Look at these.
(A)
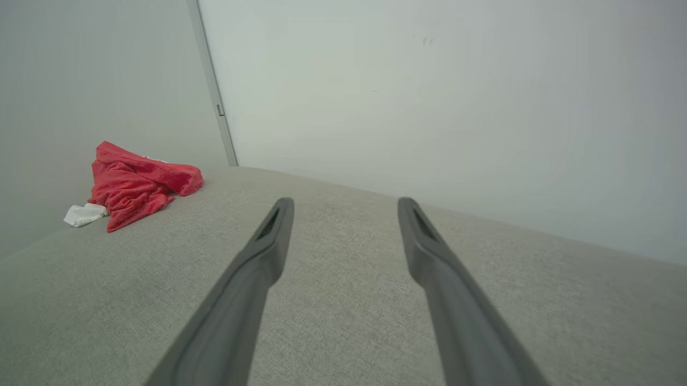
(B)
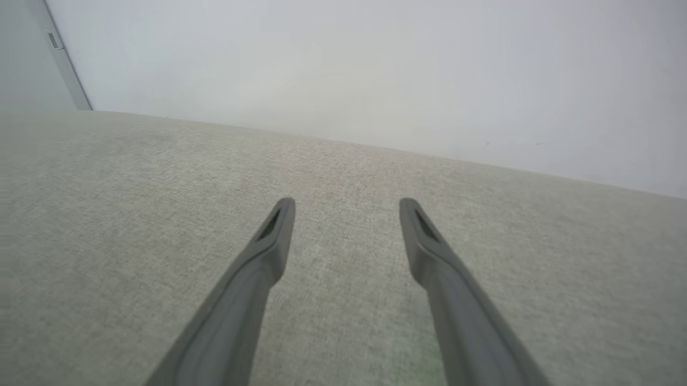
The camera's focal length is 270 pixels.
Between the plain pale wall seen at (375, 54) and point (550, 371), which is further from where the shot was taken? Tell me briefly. The plain pale wall seen at (375, 54) is further.
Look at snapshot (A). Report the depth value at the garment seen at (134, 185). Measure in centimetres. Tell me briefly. 43.4 cm, roughly.
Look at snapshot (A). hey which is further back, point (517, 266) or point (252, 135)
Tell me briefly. Point (252, 135) is farther.
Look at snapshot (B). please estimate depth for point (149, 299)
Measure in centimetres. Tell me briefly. Depth: 11.2 cm.
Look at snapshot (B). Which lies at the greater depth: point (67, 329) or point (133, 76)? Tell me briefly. It's point (133, 76).
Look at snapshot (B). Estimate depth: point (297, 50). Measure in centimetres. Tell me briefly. About 43.2 cm.
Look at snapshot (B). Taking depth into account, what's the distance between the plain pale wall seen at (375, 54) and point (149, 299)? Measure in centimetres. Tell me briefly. 40.5 cm
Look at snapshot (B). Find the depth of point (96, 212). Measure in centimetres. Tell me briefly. The camera is 16.3 cm from point (96, 212).
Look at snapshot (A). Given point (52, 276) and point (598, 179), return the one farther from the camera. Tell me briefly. Point (598, 179) is further away.
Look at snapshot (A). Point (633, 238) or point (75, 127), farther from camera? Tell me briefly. Point (75, 127) is deeper.
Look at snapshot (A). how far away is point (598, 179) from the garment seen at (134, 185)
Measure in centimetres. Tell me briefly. Estimated: 76.7 cm.
